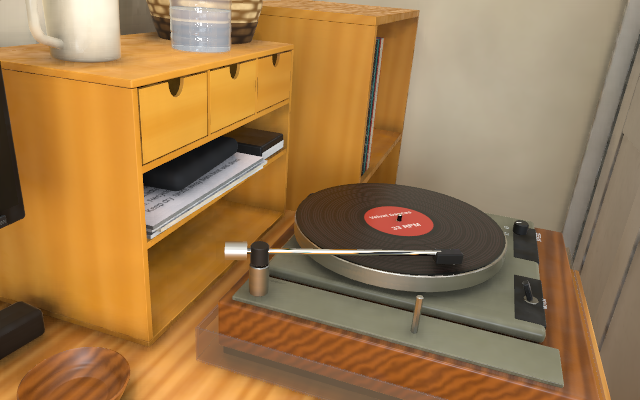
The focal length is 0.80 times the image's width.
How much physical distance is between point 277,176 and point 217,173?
9.72 inches

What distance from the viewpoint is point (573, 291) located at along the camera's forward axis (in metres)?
0.696

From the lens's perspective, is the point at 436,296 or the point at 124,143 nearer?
the point at 124,143

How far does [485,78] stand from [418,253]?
1.114 m

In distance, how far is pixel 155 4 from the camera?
2.671 ft

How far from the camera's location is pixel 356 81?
1.080 metres

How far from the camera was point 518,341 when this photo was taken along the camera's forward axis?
1.890 feet

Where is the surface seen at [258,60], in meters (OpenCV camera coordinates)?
(-0.094, -0.214, 0.795)

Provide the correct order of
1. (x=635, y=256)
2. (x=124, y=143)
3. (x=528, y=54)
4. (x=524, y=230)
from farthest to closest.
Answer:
1. (x=528, y=54)
2. (x=635, y=256)
3. (x=524, y=230)
4. (x=124, y=143)

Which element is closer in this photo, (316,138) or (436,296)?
(436,296)

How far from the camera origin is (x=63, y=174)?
598mm

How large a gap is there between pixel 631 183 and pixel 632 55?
1.350 feet

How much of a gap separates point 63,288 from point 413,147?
1.272m

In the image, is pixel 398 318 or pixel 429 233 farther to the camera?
pixel 429 233

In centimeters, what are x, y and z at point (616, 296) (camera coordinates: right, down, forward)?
(67.0, 21.8, 117.2)

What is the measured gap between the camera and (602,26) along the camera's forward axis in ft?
4.706

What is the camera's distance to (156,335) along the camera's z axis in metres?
0.665

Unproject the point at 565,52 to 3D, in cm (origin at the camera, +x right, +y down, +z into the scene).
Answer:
(70.4, -42.3, 148.5)

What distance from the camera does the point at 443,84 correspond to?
1625mm

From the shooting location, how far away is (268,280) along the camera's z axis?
0.622 m

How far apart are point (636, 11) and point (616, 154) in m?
0.381

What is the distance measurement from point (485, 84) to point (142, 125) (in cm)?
127.3

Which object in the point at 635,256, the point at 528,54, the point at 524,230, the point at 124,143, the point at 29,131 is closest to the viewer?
the point at 124,143
